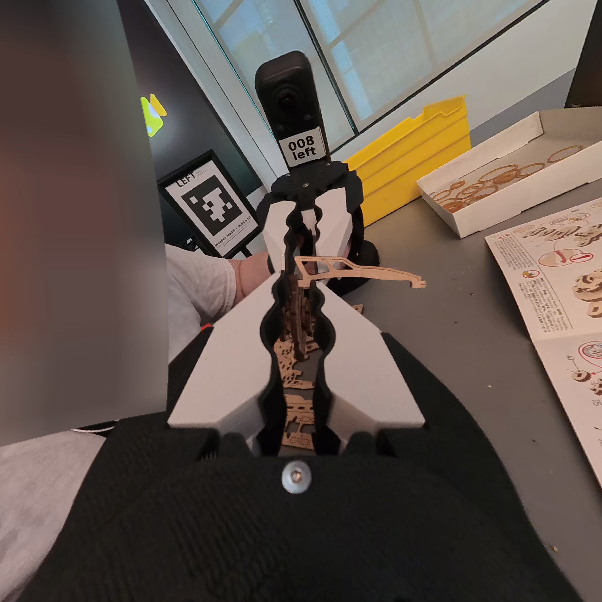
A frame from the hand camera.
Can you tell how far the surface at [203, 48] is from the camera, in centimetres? Roughly 218.5 cm.
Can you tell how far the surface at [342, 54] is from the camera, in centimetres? Roughly 215.2 cm.
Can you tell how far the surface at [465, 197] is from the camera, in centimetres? Roughly 35.0 cm.
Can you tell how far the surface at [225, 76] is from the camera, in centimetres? Roughly 227.4 cm.
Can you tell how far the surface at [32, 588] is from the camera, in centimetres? Roughly 4.1 cm.
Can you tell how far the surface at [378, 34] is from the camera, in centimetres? Roughly 205.6 cm.
